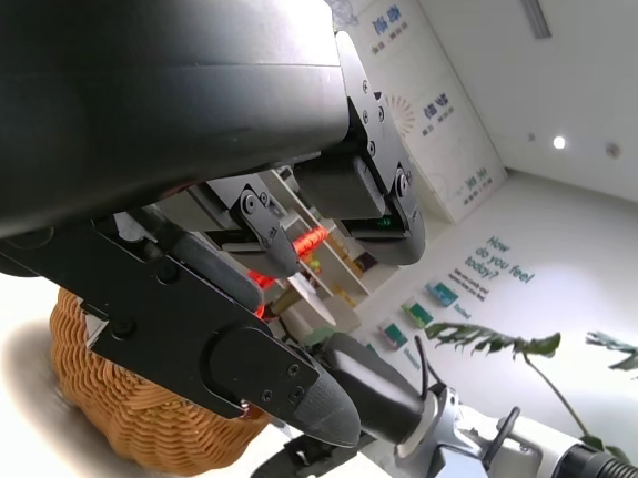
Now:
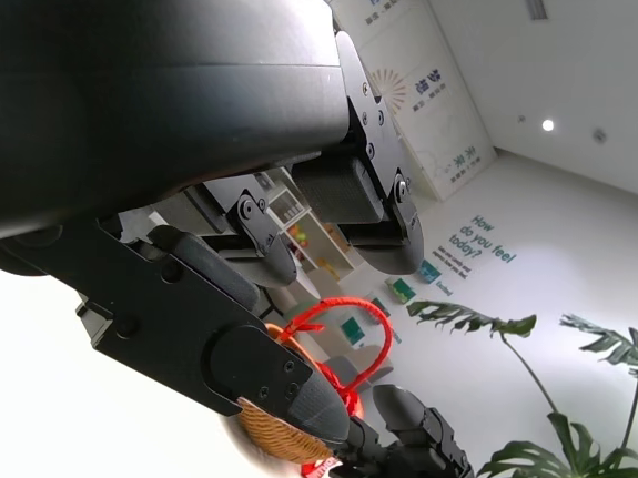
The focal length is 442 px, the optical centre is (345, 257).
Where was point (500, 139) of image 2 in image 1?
[511, 159]
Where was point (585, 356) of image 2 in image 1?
[615, 375]
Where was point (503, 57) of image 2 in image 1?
[509, 78]
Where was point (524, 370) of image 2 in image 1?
[550, 393]
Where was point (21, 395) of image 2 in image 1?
[2, 403]
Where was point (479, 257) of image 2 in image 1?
[497, 278]
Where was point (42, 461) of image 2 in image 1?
[20, 476]
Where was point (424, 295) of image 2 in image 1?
[442, 318]
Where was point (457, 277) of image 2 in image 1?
[475, 300]
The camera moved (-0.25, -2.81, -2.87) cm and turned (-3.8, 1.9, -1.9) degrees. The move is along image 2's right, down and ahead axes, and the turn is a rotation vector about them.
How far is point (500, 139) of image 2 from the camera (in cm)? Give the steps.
Same point in image 1: (511, 159)
Lens distortion: small
With the camera's turn undone = (511, 159) rotated by (3.8, -1.9, 1.9) degrees = (501, 135)
Disparity in y = 135 − 139 = -4 px, too small to triangulate
Depth ≈ 380.1 cm
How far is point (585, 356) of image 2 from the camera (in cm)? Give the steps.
Same point in image 1: (615, 375)
Lens distortion: small
With the camera's turn undone = (615, 375) rotated by (3.8, -1.9, 1.9) degrees = (588, 350)
Disparity in y = 350 − 356 = -6 px, too small to triangulate
Depth ≈ 245.5 cm
